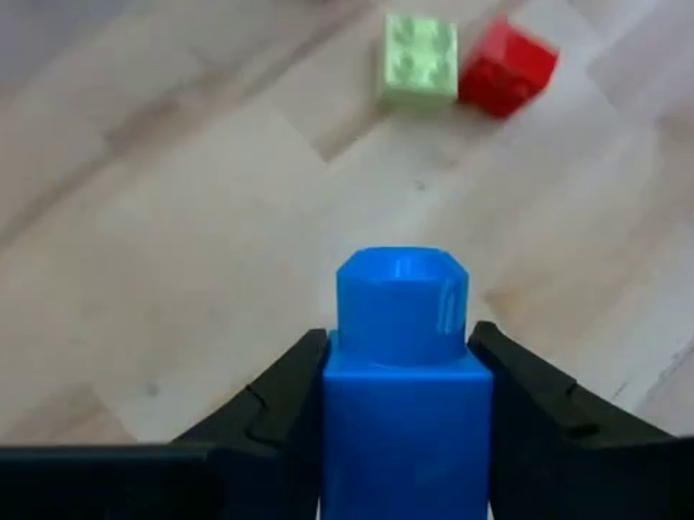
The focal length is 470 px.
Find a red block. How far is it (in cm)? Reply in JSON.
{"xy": [511, 64], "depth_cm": 18.9}
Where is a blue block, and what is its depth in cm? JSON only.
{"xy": [408, 384], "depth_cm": 8.2}
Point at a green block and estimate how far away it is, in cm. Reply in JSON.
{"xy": [421, 38], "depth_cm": 19.5}
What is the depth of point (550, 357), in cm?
21.2
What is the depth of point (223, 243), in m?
0.191
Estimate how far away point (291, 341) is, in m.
0.191
